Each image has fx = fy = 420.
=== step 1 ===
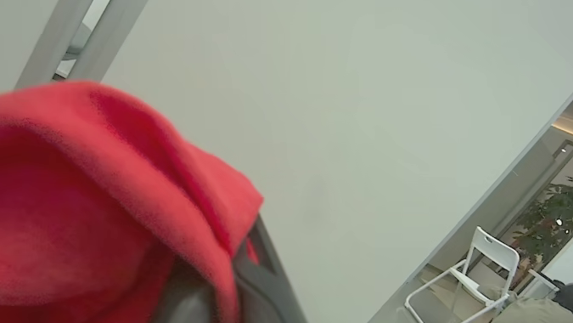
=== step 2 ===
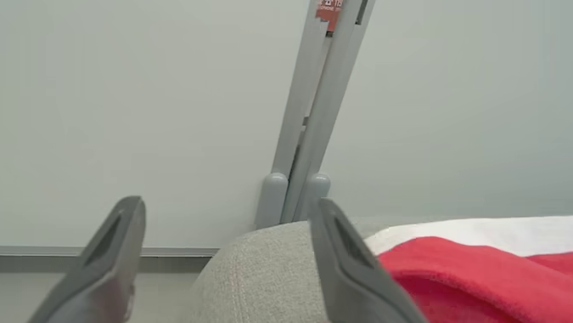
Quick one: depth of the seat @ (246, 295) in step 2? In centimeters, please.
31.0 centimetres
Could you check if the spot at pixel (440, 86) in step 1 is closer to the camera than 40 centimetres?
No
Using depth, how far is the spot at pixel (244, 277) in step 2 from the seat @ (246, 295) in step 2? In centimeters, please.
1.9 centimetres
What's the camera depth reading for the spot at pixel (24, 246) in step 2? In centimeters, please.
59.7 centimetres
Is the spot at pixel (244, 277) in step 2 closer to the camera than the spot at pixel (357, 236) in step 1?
Yes
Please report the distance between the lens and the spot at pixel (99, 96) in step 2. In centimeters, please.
51.3 centimetres
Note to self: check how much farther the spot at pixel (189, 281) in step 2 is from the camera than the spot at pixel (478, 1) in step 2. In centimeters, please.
13.3 centimetres
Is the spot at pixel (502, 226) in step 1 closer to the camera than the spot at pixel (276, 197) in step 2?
No
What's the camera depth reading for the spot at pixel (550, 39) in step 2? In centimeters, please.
65.1 centimetres
